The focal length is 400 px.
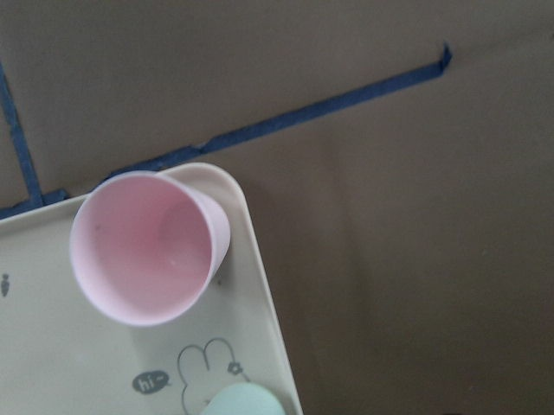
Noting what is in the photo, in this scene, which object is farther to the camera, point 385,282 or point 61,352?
point 61,352

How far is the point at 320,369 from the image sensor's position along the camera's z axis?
0.919ft

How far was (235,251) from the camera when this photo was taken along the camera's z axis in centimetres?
28.1

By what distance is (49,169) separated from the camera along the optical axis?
0.966ft

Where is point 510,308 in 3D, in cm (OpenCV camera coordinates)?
(15.6, 6.9, 26.8)

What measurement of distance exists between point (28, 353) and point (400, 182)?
300mm

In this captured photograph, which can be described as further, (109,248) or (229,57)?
(229,57)

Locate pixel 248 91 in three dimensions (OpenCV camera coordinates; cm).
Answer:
(-2.0, -8.0, 28.0)

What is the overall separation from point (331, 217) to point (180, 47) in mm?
160

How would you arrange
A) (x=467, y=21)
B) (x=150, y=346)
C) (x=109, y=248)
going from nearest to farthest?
(x=109, y=248) → (x=467, y=21) → (x=150, y=346)

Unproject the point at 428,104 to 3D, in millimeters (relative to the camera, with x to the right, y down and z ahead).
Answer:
(101, -69, 269)

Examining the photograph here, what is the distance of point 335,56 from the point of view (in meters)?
0.27

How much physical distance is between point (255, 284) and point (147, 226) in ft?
0.28

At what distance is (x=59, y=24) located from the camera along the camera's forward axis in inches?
11.44

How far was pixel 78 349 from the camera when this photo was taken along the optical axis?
295mm

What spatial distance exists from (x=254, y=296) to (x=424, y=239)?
124mm

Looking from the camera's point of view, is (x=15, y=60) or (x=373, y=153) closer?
(x=373, y=153)

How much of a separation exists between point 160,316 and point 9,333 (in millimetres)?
175

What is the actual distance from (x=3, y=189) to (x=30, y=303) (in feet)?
0.29

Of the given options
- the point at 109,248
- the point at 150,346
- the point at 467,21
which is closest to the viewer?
the point at 109,248

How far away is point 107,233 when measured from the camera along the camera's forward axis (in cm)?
22.9

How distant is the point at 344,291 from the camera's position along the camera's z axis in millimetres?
277

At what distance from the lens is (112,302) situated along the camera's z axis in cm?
21.1
